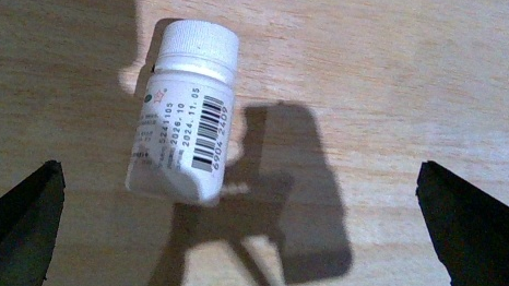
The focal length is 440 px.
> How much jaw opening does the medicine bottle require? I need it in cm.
2.7 cm
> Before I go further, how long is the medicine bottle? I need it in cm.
5.6 cm
